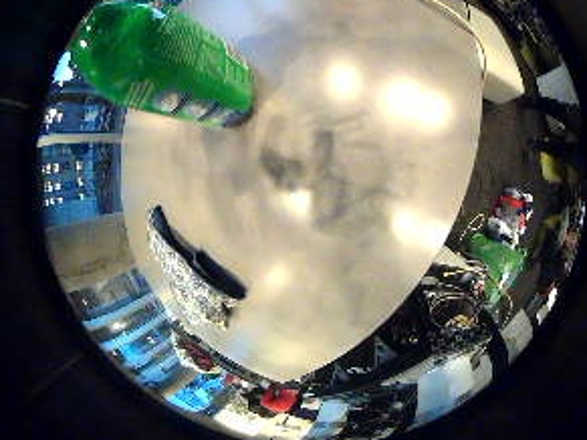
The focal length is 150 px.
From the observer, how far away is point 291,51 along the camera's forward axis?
0.10m

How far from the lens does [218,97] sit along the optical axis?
0.09 metres

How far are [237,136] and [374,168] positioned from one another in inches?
6.09

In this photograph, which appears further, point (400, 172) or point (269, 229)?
point (269, 229)

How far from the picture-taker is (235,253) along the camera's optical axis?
0.21 m

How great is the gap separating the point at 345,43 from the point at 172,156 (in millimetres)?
312

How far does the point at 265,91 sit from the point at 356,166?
12.8cm

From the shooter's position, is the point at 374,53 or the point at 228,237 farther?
the point at 228,237

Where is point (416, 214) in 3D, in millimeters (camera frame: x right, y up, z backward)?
(116, -3, -120)

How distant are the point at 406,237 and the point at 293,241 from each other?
0.12 meters

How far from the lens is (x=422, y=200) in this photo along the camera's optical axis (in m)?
0.11

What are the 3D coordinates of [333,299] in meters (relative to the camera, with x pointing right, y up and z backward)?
(0.047, -0.103, -0.186)

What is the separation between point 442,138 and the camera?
3.33 inches

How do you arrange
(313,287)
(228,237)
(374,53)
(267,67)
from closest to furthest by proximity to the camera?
(374,53) → (267,67) → (313,287) → (228,237)

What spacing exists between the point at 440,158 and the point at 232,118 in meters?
0.21

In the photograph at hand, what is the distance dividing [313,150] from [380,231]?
10.2cm

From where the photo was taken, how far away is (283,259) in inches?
7.34

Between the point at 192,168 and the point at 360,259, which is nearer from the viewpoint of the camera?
the point at 360,259

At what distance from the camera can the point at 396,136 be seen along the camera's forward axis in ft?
0.33

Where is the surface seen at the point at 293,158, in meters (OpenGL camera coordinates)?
(-0.001, 0.060, -0.140)

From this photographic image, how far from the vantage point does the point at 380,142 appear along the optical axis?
108 mm

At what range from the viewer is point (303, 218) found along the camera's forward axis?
0.521 feet

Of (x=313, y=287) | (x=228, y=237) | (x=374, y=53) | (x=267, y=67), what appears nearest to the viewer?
(x=374, y=53)
